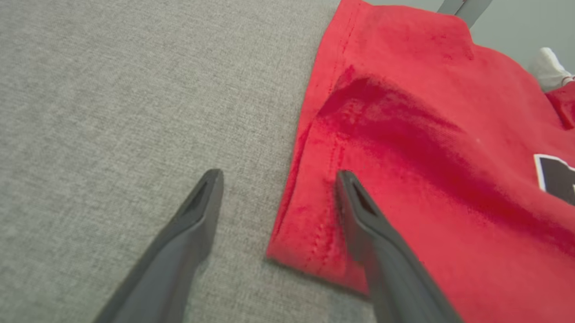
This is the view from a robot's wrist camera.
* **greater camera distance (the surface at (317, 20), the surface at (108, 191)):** The surface at (317, 20)
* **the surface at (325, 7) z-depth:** 24 cm
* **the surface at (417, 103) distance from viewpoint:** 12 cm
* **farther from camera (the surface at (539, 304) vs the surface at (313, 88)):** The surface at (313, 88)
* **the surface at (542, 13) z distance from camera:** 51 cm
